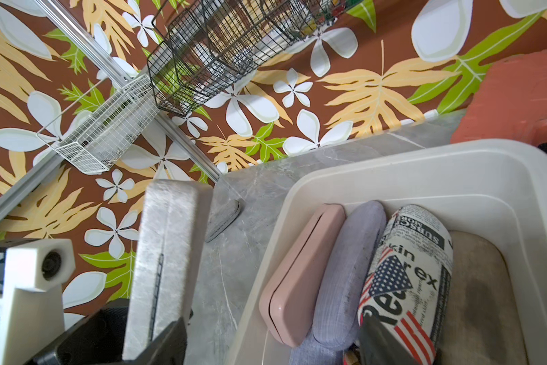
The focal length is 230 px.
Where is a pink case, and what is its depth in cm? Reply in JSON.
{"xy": [289, 296], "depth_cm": 21.6}
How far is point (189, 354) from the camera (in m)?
0.486
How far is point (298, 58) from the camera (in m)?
0.500
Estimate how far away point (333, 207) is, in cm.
29.4
